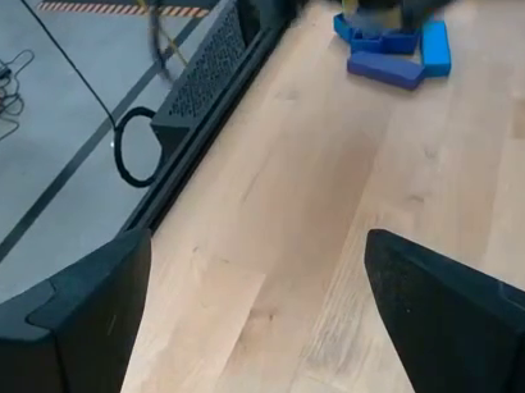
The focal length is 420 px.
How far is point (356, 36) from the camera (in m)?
0.450
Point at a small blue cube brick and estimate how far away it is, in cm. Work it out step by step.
Location: (386, 68)
Edge pixels: (350, 58), (422, 79)
Span in the image = √((422 - 350)² + (79 - 58)²) = 75 px
Actual span ≈ 7.6 cm
Depth = focal length × actual span / span in the image = 420 × 7.6 / 75 = 42.6 cm
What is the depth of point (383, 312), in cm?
9.8
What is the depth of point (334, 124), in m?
0.405
